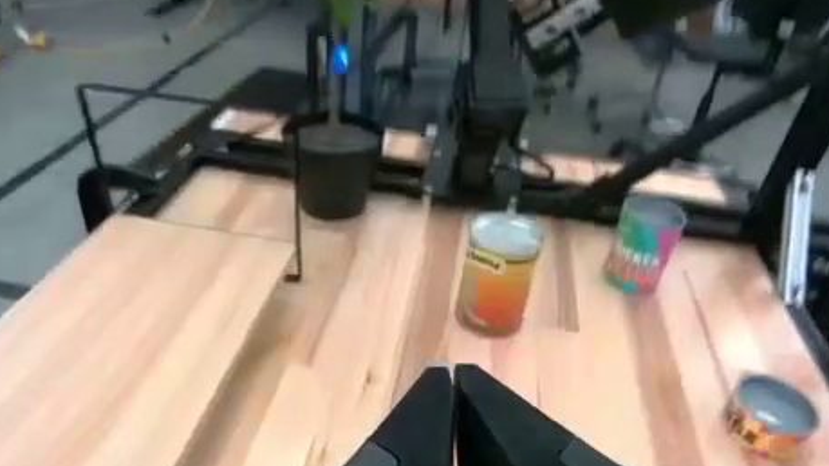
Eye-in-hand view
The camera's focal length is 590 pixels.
how far till the fingertips are even with the orange-labelled can
(Unit: centimetres) Return JSON. Answer: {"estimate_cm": 39.6}
Figure out whether the orange-labelled can lies left or right of the hand. Return JSON. Answer: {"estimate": "right"}
